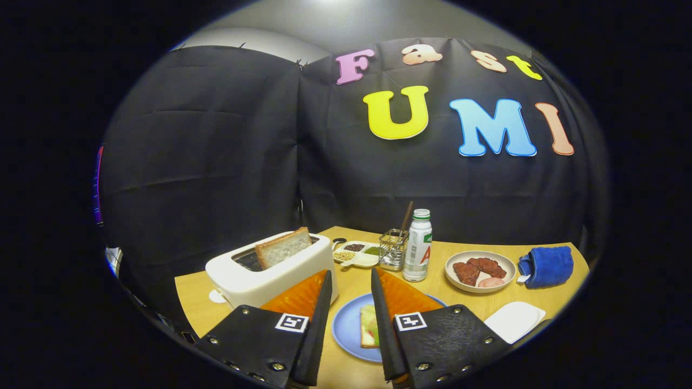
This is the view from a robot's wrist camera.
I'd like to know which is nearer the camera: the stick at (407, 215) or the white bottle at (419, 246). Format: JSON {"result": "white bottle"}
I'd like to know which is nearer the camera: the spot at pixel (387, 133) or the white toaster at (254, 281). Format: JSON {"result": "white toaster at (254, 281)"}
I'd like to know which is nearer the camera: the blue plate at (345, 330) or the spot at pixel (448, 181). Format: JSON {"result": "blue plate at (345, 330)"}
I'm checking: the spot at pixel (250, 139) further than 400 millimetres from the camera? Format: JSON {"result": true}
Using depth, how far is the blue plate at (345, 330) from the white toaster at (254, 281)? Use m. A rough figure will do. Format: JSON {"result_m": 0.18}
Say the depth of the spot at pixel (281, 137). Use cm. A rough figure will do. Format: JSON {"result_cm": 93}
